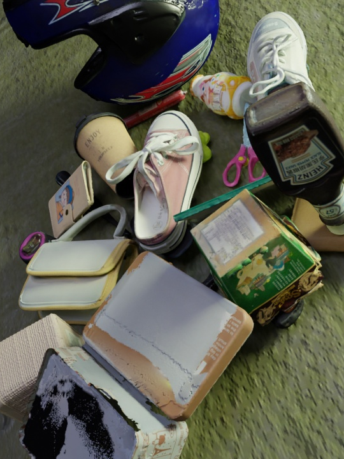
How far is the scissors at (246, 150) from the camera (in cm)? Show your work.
Opposite edges: (244, 122), (266, 174)
Physical size across the line of sight ≈ 7.9 cm
Size in pixels = √((266 − 244)² + (174 − 122)²) = 56 px
Focal length ≈ 580 px
Distance = focal length × physical size ÷ size in pixels = 580 × 7.9 ÷ 56 = 81.8 cm
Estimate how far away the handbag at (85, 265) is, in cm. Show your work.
Opposite edges: (120, 205), (40, 317)
Physical size across the line of sight ≈ 19.6 cm
Size in pixels = √((120 − 40)² + (317 − 205)²) = 138 px
Distance = focal length × physical size ÷ size in pixels = 580 × 19.6 ÷ 138 = 82.4 cm
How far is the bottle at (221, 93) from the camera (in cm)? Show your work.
Opposite edges: (190, 85), (252, 85)
Physical size across the line of sight ≈ 9.3 cm
Size in pixels = 252 − 190 = 62 px
Distance = focal length × physical size ÷ size in pixels = 580 × 9.3 ÷ 62 = 87.0 cm
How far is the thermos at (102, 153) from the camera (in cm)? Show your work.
Opposite edges: (74, 133), (133, 192)
Physical size across the line of sight ≈ 13.1 cm
Size in pixels = √((133 − 74)² + (192 − 133)²) = 83 px
Distance = focal length × physical size ÷ size in pixels = 580 × 13.1 ÷ 83 = 91.5 cm
